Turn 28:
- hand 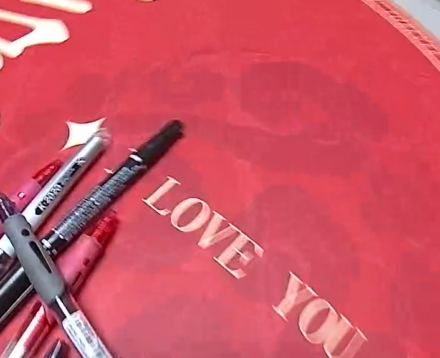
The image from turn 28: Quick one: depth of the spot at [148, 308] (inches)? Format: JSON {"result_in": 5.8}
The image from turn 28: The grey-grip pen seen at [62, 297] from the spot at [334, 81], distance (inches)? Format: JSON {"result_in": 7.9}
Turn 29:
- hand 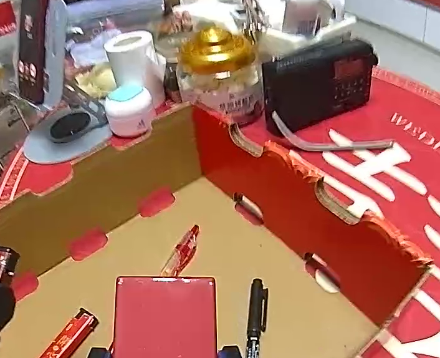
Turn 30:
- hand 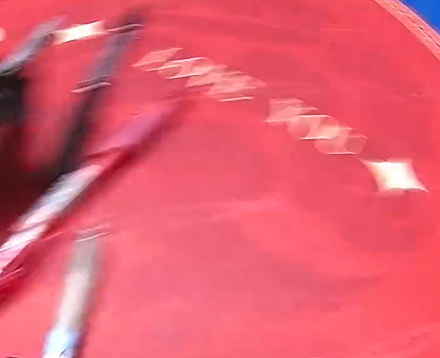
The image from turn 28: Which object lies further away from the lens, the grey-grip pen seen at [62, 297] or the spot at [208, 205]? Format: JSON {"result": "spot at [208, 205]"}
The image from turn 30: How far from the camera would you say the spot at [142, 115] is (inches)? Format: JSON {"result_in": 6.9}
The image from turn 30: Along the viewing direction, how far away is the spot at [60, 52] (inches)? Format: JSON {"result_in": 8.0}
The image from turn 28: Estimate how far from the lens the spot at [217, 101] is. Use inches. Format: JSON {"result_in": 8.5}
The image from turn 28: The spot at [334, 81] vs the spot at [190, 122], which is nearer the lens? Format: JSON {"result": "spot at [190, 122]"}
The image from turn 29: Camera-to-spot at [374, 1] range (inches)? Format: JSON {"result_in": 65.7}
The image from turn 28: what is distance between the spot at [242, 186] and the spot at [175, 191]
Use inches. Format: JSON {"result_in": 1.3}
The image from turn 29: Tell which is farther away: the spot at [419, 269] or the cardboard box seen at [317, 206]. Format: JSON {"result": "cardboard box seen at [317, 206]"}
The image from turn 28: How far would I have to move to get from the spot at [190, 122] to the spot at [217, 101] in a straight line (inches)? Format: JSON {"result_in": 0.9}
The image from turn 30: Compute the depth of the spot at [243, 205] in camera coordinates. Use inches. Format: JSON {"result_in": 6.0}
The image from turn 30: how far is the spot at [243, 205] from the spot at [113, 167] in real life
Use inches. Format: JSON {"result_in": 2.2}
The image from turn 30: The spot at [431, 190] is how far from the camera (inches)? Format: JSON {"result_in": 6.9}
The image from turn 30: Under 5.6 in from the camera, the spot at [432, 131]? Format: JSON {"result": false}
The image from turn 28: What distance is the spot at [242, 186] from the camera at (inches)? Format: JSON {"result_in": 7.2}
